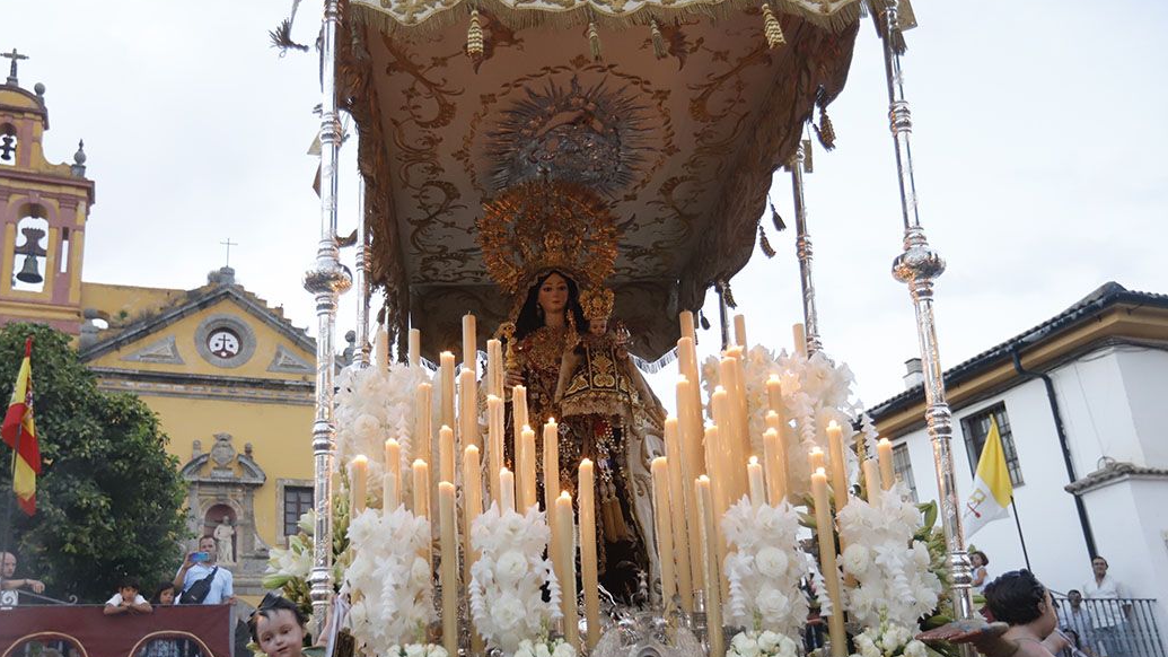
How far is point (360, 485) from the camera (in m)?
3.627
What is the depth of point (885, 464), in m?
3.933
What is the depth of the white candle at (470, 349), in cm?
414.1
